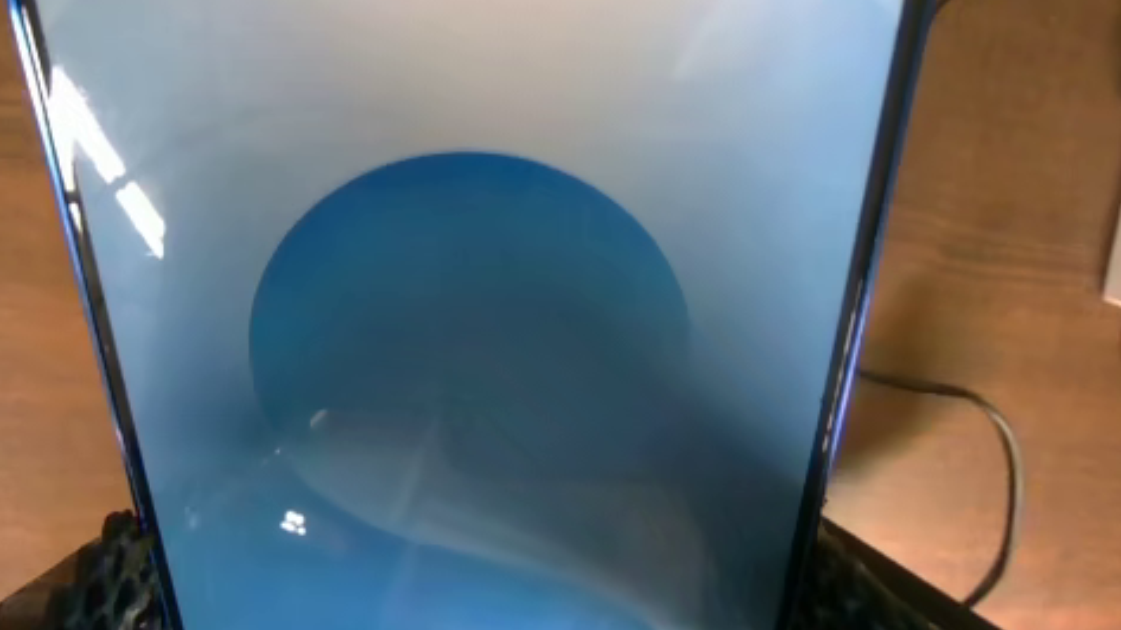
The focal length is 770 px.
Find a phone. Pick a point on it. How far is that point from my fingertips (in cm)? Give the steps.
Where the fingertips would meet: at (475, 563), depth ≈ 9.5 cm
Phone: at (472, 110), depth ≈ 6.8 cm
Forward = object depth − fingertip depth = 6.8 − 9.5 = -2.7 cm
Right of the fingertips ≈ 0.0 cm
Down from the fingertips ≈ -5.0 cm
Distance = √(forward² + right² + down²) = √((-2.7)² + 0.0² + (-5.0)²) = 5.7 cm
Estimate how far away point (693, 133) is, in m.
0.068
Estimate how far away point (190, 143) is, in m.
0.069
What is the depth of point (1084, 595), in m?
0.529
